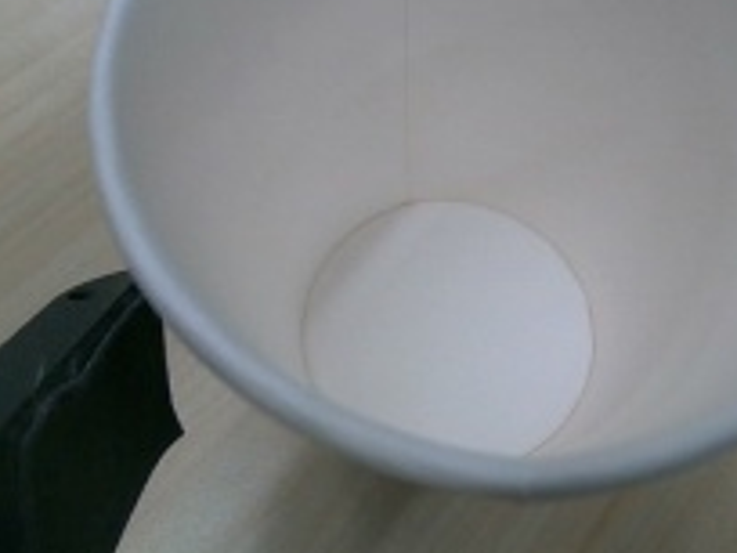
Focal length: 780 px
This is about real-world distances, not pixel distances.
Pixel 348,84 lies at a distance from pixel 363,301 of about 5.4 centimeters.
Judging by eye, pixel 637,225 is 10.7 centimeters from the camera.
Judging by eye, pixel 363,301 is 14.9 centimeters from the camera.
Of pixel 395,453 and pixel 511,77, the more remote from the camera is pixel 511,77.
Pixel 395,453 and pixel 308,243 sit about 8.6 centimeters from each other.
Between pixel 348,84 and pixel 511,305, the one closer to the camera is pixel 348,84.
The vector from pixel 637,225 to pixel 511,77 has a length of 2.7 centimeters.
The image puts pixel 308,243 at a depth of 13.6 centimeters.
